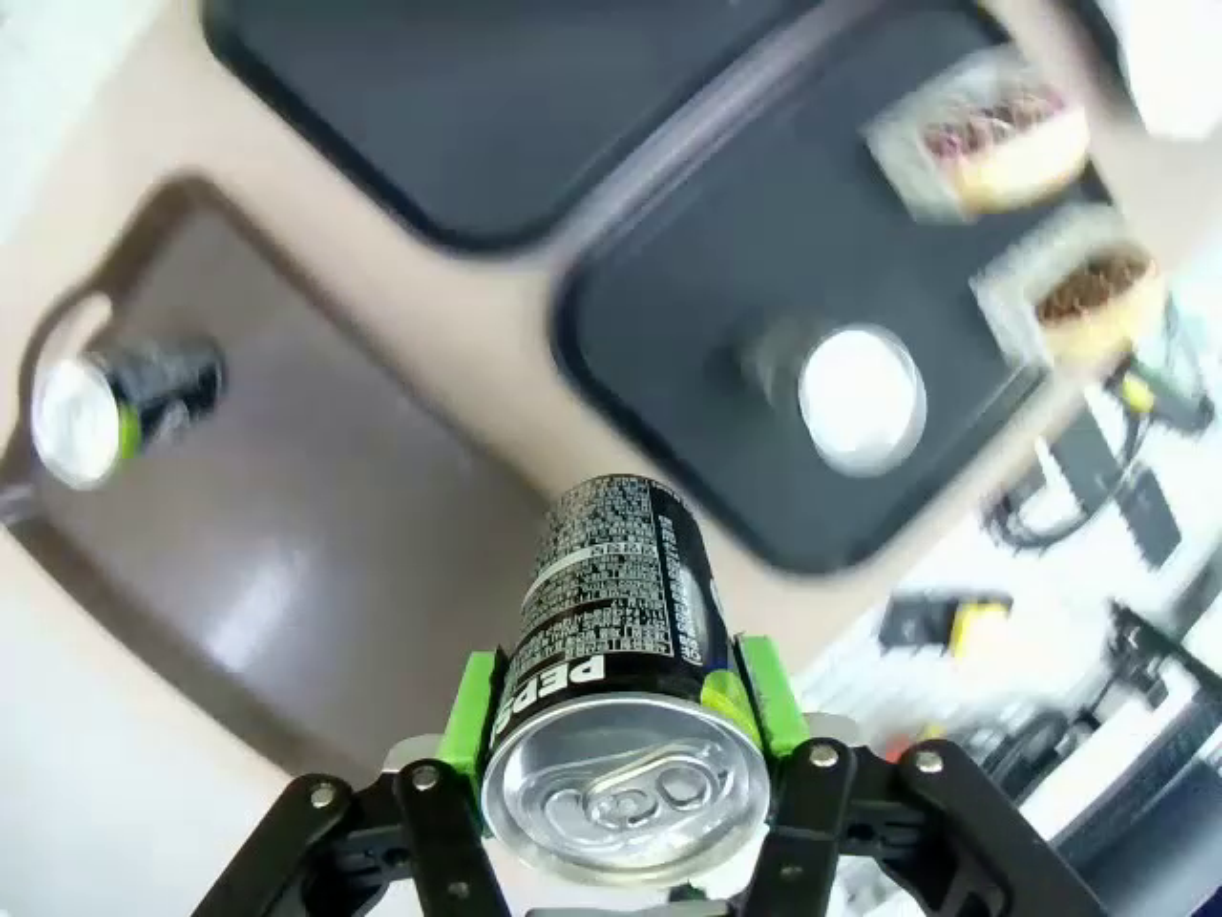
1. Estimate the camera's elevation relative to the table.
35.9 cm.
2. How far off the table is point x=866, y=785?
28.4 cm.
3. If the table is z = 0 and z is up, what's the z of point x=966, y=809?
29.9 cm.
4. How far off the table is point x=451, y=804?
28.1 cm.
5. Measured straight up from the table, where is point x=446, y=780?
27.5 cm.
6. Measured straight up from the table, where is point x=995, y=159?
8.3 cm.
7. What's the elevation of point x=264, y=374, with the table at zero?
0.0 cm.
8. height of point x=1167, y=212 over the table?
0.0 cm.
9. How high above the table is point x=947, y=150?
6.4 cm.
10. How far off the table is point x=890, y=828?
29.2 cm.
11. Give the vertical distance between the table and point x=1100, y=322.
8.4 cm.
